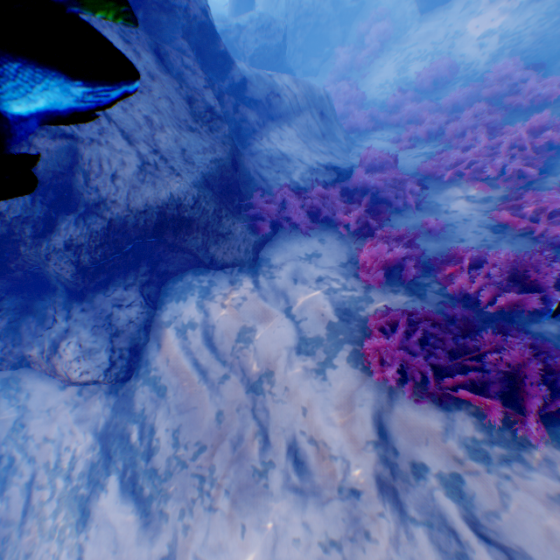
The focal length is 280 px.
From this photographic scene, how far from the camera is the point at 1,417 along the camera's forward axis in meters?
4.98

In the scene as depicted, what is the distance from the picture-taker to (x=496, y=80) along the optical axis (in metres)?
8.23

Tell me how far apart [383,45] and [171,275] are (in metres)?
15.6

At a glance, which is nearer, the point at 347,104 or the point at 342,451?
the point at 342,451

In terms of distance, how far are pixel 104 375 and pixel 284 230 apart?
4106 mm

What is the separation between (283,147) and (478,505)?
7.32m

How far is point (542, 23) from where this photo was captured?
8.73m

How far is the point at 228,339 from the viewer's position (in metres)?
4.60

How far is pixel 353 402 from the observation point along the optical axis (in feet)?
11.0

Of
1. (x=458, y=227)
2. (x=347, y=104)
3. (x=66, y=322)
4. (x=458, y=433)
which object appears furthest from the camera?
(x=347, y=104)

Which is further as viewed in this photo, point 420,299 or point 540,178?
point 540,178

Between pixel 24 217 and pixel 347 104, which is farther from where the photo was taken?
pixel 347 104

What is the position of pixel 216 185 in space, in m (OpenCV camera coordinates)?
(-1.07, -1.60, 4.72)

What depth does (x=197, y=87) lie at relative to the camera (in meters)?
5.19

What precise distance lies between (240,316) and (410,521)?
3294 mm

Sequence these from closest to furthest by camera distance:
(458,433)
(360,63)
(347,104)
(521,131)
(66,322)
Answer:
1. (458,433)
2. (66,322)
3. (521,131)
4. (347,104)
5. (360,63)

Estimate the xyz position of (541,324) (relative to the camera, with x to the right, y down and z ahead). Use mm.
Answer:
(3197, 541, 3428)

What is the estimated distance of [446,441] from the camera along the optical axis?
2840mm

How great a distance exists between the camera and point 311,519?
9.42ft

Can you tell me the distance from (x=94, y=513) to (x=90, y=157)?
197 inches

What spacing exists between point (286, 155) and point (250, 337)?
15.8 feet

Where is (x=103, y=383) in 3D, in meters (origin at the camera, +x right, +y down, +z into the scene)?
(-3.13, 1.84, 4.96)

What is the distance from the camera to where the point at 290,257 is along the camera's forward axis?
5.25 metres
